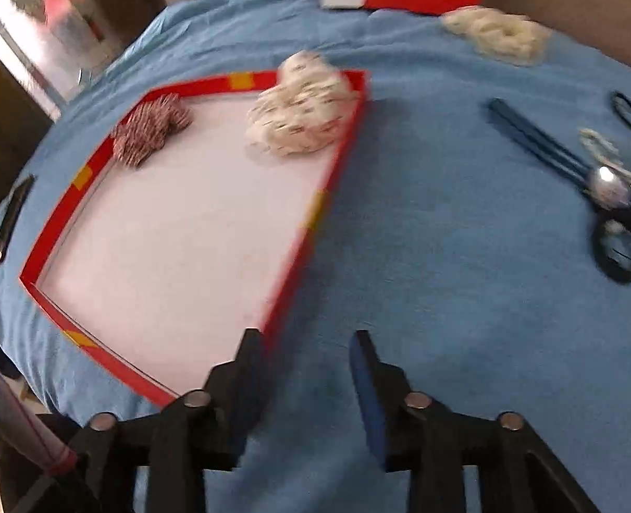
**Question:** how far is the red-and-white scrunchie at x=149, y=133 from the cream patterned scrunchie at x=302, y=109 in real life
Give it in centimetres. A rough figure will do.
**Answer:** About 16 cm.

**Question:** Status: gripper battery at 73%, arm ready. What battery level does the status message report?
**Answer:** The status message reports a gripper battery level of 73%.

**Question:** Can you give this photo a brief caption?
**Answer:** Gripper above scrunchies and a red-edged tray

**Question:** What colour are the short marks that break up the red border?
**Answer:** The short marks along the red border are yellow.

**Question:** Need the farther of the cream patterned scrunchie at x=302, y=109 and the red-and-white scrunchie at x=149, y=133 from the camera.
**Answer:** The red-and-white scrunchie, I'd say.

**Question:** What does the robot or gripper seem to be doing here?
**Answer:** It seems to be sorting scrunchies into the red-edged tray.

